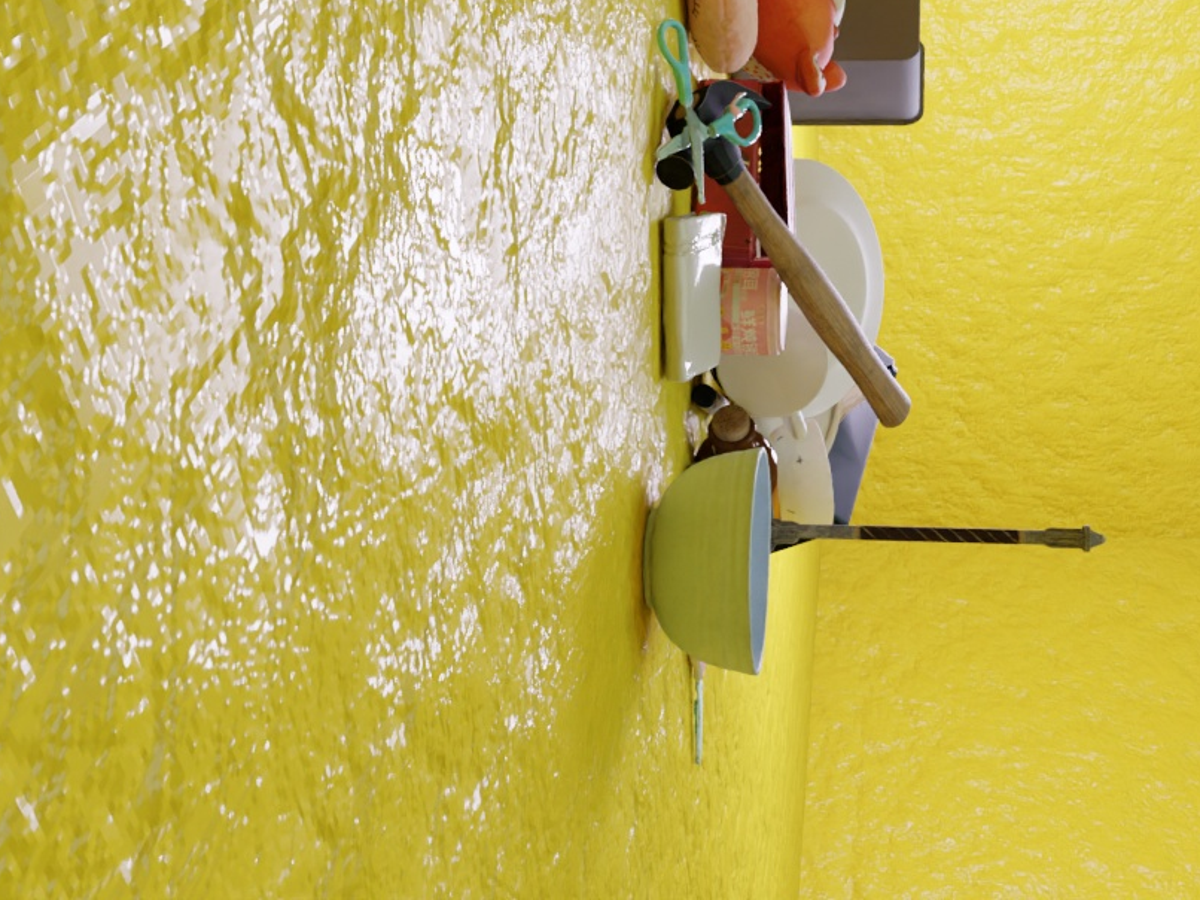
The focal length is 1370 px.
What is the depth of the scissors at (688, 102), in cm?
89.7
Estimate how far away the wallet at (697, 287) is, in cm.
95.9
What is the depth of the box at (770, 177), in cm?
113.2
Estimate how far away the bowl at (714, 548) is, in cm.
90.2
